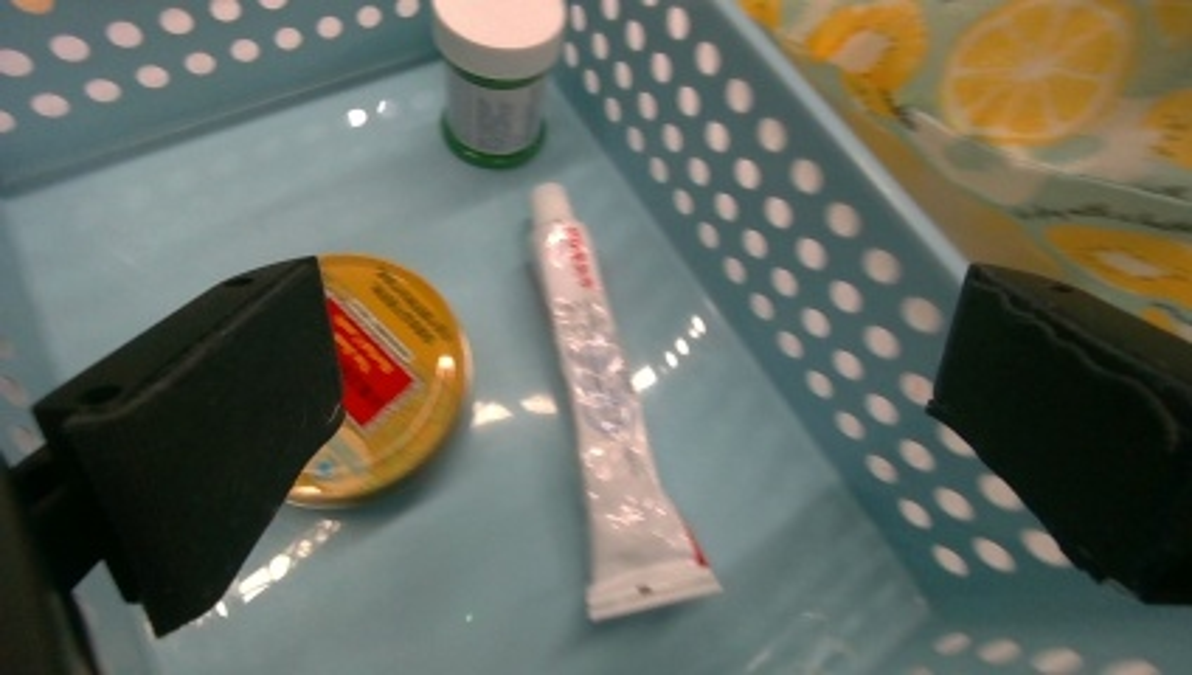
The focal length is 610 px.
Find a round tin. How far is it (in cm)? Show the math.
Location: (394, 327)
Opposite edges: (372, 494), (402, 268)
Span in pixels = √((402 − 372)² + (494 − 268)²) = 228 px
Actual span ≈ 6.3 cm
Distance from the camera = focal length × actual span / span in pixels = 610 × 6.3 / 228 = 16.9 cm
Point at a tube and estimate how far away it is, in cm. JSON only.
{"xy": [650, 572], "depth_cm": 16.2}
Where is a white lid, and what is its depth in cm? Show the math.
Location: (499, 35)
Opposite edges: (437, 39), (560, 39)
Span in pixels = 560 − 437 = 123 px
Actual span ≈ 3.7 cm
Distance from the camera = focal length × actual span / span in pixels = 610 × 3.7 / 123 = 18.3 cm
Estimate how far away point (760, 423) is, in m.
0.200
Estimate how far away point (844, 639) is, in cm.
17.5
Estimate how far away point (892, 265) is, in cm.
14.6
